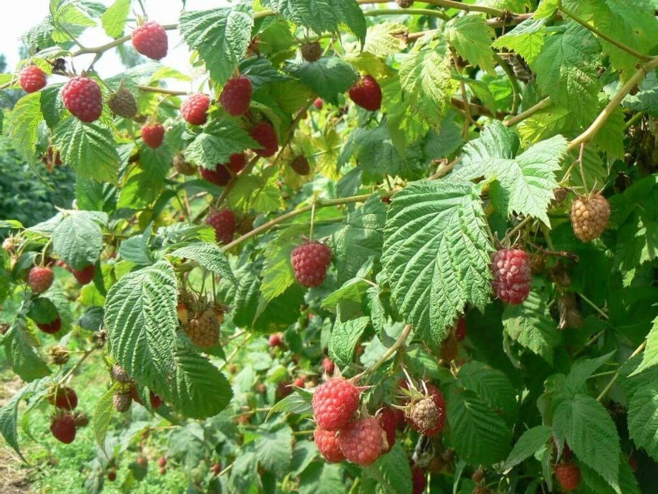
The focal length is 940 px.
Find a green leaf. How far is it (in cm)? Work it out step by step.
Position in the image: (437, 253)
Edges: (435, 343), (437, 180)
Span in pixels = √((437 - 435)² + (343 - 180)²) = 163 px
Physical span ≈ 7.3 cm
Depth = focal length × physical span / span in pixels = 940 × 7.3 / 163 = 42.1 cm
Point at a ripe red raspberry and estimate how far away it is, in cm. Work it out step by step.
Position in the image: (511, 275)
Edges: (509, 249), (513, 304)
Span in pixels = √((513 - 509)² + (304 - 249)²) = 55 px
Physical span ≈ 2.4 cm
Depth = focal length × physical span / span in pixels = 940 × 2.4 / 55 = 41.0 cm
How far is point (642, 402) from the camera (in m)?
0.466
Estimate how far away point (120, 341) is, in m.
0.491
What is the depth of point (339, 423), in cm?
43.3
